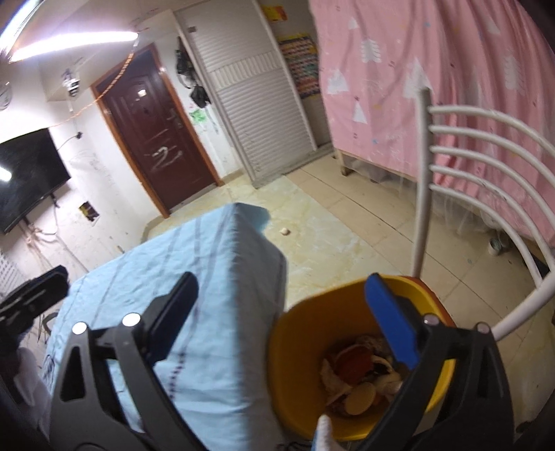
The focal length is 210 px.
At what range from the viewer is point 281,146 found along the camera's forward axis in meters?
2.019

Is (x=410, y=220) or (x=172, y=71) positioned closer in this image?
(x=410, y=220)

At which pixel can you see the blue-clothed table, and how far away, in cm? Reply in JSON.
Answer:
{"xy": [222, 284], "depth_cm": 21.0}

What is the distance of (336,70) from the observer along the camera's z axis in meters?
1.143

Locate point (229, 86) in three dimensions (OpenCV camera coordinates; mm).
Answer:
(-453, -1158, 1577)

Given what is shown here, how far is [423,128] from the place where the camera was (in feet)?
0.916

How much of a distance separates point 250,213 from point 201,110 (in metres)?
2.260

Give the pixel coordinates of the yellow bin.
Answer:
[298,375]

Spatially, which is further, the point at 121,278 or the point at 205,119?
the point at 205,119

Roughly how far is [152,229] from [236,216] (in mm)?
2624

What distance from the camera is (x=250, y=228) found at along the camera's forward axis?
1.077ft

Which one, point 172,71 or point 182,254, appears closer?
point 182,254

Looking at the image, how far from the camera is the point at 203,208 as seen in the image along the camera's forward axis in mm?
2264

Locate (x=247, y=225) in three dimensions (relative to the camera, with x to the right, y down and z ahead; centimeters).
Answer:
(-5.2, 1.0, 32.4)

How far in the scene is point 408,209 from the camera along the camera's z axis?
117.8 centimetres

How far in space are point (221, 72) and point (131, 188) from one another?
1.742 meters

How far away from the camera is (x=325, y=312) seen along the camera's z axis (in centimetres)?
30.2

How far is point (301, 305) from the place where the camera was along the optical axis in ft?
0.933

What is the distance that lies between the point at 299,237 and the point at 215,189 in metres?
1.557
